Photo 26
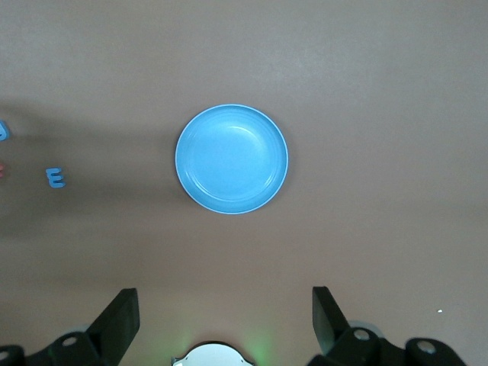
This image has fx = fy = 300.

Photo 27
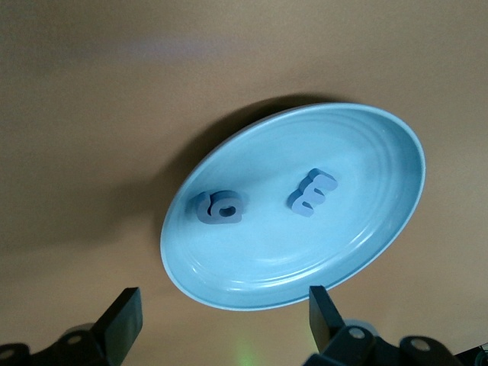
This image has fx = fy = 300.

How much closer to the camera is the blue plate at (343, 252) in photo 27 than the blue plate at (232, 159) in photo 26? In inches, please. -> 10.6
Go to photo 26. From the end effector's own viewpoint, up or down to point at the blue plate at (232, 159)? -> up
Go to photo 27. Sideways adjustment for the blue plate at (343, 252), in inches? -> 3.9 to the right
